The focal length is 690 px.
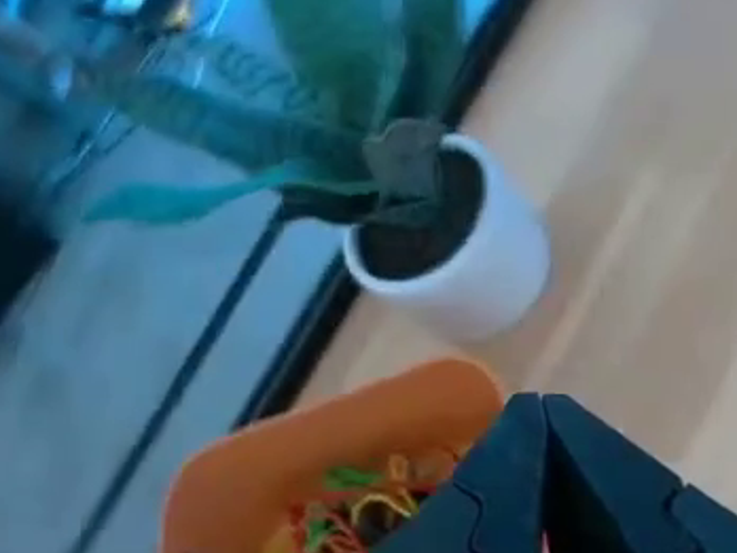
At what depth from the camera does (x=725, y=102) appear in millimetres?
375

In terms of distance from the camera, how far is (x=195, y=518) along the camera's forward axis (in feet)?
1.19

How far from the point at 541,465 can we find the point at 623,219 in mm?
331

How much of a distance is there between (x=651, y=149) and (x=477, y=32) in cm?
18.1

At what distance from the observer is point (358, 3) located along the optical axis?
308 mm

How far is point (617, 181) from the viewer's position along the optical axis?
392 mm

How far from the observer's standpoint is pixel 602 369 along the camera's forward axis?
1.129 feet

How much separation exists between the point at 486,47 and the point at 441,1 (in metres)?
0.21

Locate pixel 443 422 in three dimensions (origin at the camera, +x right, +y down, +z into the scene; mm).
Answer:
(37, 71, 328)

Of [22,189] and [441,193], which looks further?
[22,189]

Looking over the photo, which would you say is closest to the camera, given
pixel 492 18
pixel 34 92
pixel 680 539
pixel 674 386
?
pixel 680 539

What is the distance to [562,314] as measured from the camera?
1.224 ft

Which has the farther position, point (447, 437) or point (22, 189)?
point (22, 189)

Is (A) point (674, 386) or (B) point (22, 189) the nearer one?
(A) point (674, 386)

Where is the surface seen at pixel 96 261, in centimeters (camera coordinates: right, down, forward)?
(-85.6, -4.4, 232.3)

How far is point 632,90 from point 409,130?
0.660 feet

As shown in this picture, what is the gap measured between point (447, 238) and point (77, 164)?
8.482 feet

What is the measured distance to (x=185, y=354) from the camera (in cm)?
184.2

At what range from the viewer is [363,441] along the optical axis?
13.49 inches

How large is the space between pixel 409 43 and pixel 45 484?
1947 mm

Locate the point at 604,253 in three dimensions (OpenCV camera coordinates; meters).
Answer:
(0.134, -0.013, 0.375)

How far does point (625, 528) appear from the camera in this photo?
62 millimetres

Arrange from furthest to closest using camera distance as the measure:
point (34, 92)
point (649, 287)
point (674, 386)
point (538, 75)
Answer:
point (34, 92) → point (538, 75) → point (649, 287) → point (674, 386)
